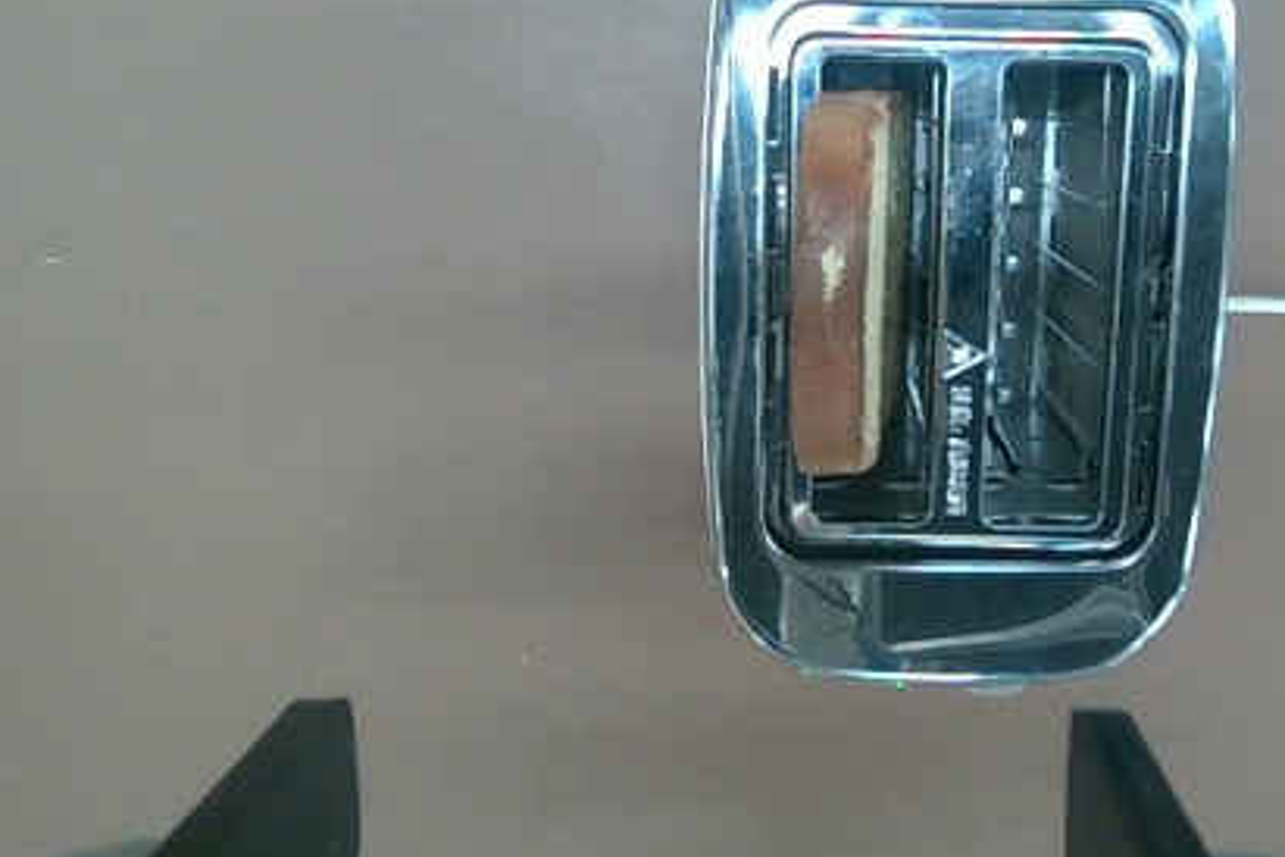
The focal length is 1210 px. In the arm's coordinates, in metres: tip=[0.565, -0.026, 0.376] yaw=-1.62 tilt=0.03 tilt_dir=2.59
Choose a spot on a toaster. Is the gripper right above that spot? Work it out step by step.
Toaster: pixel (973, 7)
Going straight down, the gripper lands at: (772, 401)
Error right in the picture ≈ 0.058 m
Error up in the picture ≈ 0.113 m
Picture right, in the arm's axes = (cos(yaw), sin(yaw)) = (cos(-1.62), sin(-1.62)) = (-0.049, -0.999)
Picture up, in the arm's axes = (-sin(yaw), cos(yaw)) = (0.999, -0.049)
Move = error right × picture right + error up × picture up = 0.058 × (-0.049, -0.999) + 0.113 × (0.999, -0.049) = (0.110, -0.063) m
New position = tip + move = (0.565, -0.026) + (0.110, -0.063) = (0.675, -0.089) m
Length of the move = √(0.110² + (-0.063)²) = 0.127 m
Lined up (within 0.02 m)? 0.127 ≥ 0.02, so no
